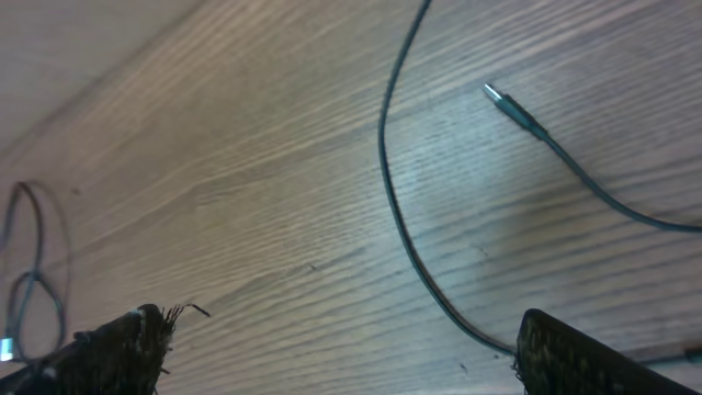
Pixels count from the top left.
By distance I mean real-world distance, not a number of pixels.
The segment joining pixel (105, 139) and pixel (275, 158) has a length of 22.5 centimetres.
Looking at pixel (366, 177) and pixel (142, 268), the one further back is pixel (142, 268).
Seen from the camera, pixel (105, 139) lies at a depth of 39.2 centimetres.
